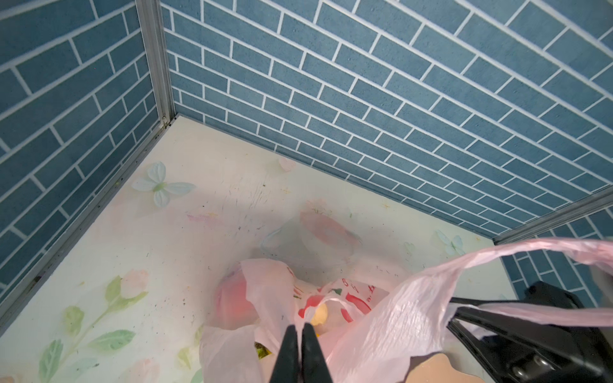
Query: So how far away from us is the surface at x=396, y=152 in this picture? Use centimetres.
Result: 60.8 cm
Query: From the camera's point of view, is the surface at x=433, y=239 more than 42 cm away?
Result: yes
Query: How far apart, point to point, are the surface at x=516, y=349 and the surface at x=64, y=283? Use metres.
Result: 0.563 m
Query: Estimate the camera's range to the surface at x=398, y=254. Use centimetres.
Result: 59.9 cm
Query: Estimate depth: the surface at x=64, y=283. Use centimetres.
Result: 34.0 cm
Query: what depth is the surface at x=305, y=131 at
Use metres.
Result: 0.602 m
